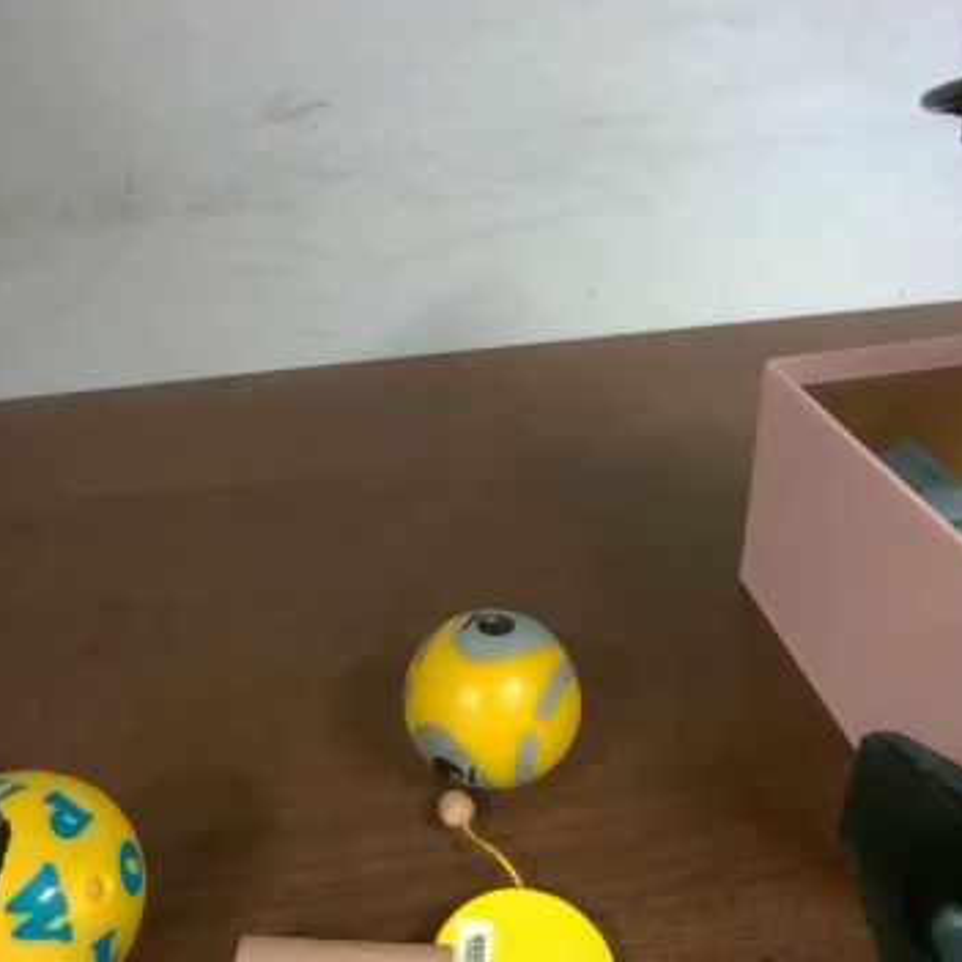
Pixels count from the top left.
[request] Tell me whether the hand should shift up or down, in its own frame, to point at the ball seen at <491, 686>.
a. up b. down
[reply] b
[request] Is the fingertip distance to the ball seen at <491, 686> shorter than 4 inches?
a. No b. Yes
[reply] a
